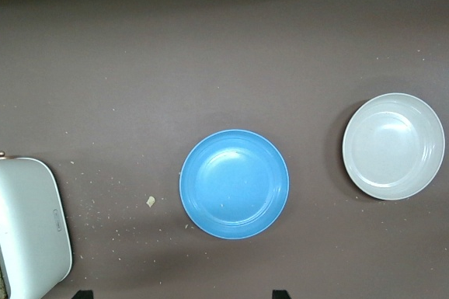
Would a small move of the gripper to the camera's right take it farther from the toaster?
Yes
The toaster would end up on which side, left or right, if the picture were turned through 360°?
Left
